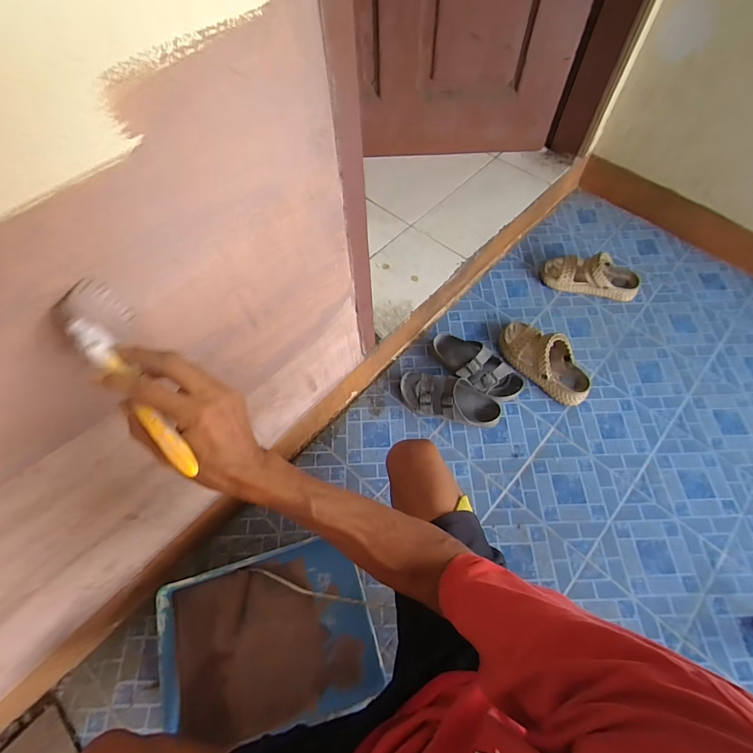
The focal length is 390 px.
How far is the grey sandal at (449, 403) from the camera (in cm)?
92.6
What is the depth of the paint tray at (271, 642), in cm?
71.3
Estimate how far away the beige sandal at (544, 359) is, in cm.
96.1
